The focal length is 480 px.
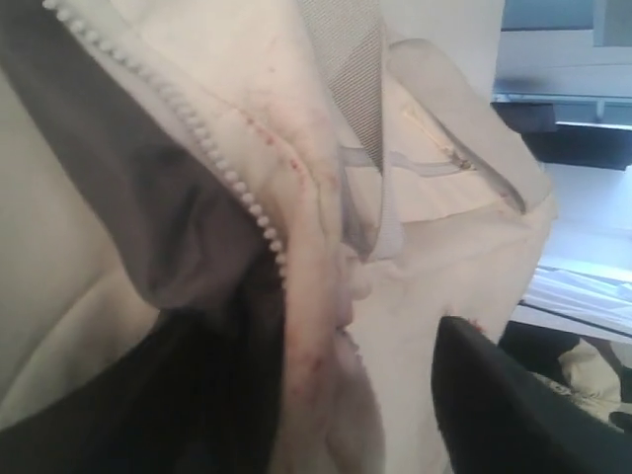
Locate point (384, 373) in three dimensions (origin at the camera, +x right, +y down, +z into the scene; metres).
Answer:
(0.032, 0.073, 0.224)

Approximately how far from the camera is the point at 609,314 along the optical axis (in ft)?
8.034

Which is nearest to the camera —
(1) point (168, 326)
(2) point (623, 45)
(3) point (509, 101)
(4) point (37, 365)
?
(1) point (168, 326)

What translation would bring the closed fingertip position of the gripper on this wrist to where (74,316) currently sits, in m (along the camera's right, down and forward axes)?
(-0.073, -0.002, 0.025)

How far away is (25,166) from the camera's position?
0.442 ft

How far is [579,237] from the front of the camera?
12.959 ft

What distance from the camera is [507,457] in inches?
3.16

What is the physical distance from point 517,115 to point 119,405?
3.924 m

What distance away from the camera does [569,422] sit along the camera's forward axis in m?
0.075

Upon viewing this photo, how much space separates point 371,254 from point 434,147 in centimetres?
15.1

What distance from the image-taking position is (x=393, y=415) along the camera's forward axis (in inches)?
9.30

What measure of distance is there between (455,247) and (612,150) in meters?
4.181

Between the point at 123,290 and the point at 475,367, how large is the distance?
112mm

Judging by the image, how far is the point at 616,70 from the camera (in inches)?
98.85

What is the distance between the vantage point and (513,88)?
3.159 metres

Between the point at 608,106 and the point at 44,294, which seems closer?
the point at 44,294

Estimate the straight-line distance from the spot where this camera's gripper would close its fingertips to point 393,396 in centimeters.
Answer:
13.2

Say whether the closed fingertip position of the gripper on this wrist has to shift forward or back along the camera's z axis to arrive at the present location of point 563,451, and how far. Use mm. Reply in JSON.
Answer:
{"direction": "back", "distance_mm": 53}

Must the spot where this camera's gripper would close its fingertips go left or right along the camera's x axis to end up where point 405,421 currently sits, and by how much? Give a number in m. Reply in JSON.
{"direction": "right", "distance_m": 0.044}

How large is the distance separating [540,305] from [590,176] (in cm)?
201.8

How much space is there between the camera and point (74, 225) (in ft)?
0.471

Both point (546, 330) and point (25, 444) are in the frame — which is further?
point (546, 330)

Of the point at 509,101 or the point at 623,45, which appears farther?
the point at 509,101

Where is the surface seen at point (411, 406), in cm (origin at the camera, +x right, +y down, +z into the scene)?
(4.9, 9.8, 25.0)

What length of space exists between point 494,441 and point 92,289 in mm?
118

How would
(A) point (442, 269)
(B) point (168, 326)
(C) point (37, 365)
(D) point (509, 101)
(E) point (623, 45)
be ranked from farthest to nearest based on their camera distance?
(D) point (509, 101), (E) point (623, 45), (A) point (442, 269), (C) point (37, 365), (B) point (168, 326)

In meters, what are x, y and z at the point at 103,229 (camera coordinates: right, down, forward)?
(-0.065, 0.005, 0.151)
